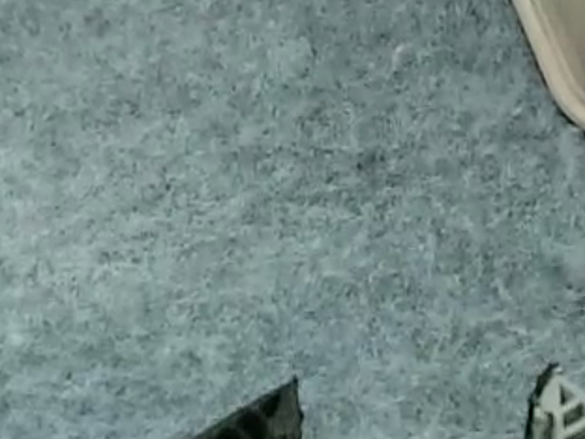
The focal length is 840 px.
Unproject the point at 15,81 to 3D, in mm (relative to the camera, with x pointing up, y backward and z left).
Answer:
(31, -197, 62)

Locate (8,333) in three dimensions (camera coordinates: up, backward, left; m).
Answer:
(-0.024, -0.183, 0.060)

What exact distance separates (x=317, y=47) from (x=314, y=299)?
56 mm

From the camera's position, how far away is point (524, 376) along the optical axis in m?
0.17

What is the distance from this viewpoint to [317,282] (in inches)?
6.92

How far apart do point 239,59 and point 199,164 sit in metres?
0.03

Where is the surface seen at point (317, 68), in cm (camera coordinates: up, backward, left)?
(3.3, -18.7, -0.6)

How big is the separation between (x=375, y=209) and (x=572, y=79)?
4.8 cm

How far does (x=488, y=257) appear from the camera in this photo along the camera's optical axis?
17.2 centimetres

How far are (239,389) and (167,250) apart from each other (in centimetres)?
3.3

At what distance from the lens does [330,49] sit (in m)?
0.19

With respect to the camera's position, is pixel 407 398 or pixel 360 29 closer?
pixel 407 398

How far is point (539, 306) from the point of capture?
16.8cm

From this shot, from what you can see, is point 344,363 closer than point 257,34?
Yes

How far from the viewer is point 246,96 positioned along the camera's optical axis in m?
0.19

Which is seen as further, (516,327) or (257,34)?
(257,34)

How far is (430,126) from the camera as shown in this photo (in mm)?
180

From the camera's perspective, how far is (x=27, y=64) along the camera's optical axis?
0.20 m

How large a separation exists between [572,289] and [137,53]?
0.353 ft

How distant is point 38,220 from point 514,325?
10.4 centimetres

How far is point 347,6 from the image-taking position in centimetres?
19.0
